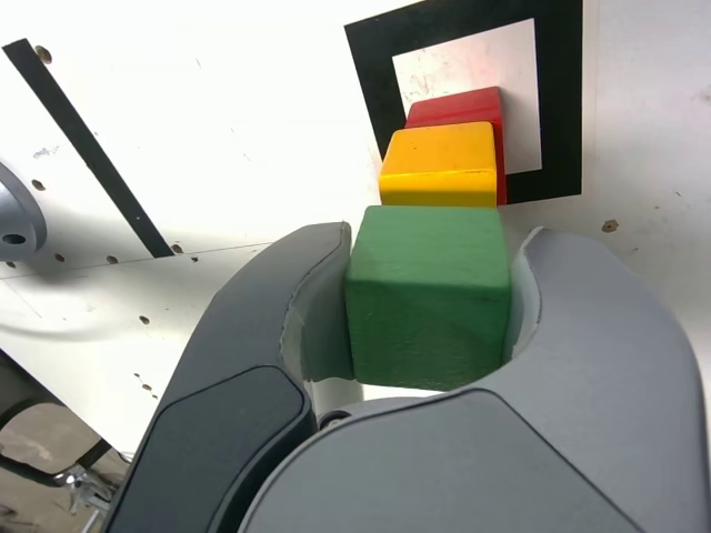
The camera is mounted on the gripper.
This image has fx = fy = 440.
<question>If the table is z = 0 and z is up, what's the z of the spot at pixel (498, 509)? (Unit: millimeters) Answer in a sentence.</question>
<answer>Its height is 192 mm.</answer>
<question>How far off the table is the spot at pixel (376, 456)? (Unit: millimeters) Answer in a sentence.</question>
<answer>It's 187 mm up.</answer>
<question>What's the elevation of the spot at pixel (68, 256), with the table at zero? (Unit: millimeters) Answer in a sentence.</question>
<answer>It's 0 mm up.</answer>
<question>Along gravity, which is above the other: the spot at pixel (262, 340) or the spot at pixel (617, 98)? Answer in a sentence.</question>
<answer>The spot at pixel (262, 340) is higher.</answer>
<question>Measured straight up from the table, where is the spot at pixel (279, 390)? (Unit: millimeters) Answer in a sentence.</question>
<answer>It's 177 mm up.</answer>
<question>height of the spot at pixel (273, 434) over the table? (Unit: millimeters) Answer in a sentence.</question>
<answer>Its height is 184 mm.</answer>
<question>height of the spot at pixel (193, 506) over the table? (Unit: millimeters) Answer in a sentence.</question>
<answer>Its height is 196 mm.</answer>
